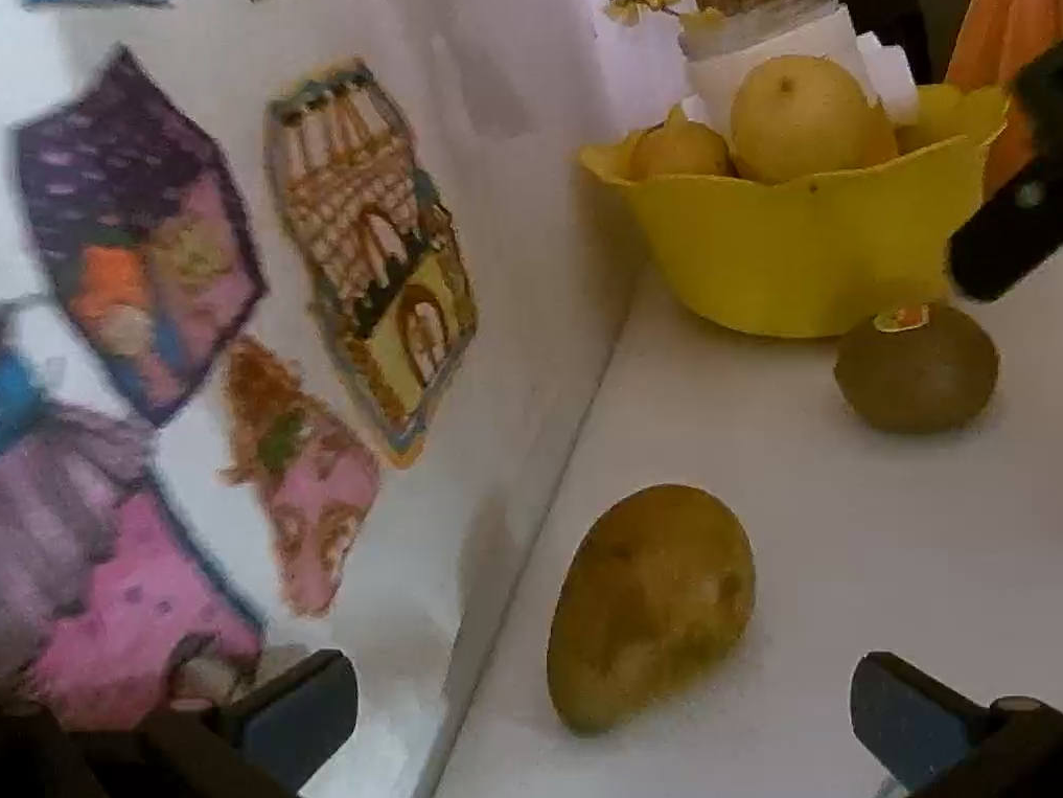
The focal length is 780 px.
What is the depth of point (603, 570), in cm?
20.0
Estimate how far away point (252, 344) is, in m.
0.150
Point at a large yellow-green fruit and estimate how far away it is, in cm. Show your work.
Position in the image: (657, 587)
Edges: (547, 652), (748, 541)
Apparent size = sqrt((748 - 547)^2 + (652 - 541)^2) = 230 px
Physical size ≈ 6.2 cm
Distance from the camera = focal length * physical size / apparent size = 780 * 6.2 / 230 = 21.0 cm
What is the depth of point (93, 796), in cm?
6.4
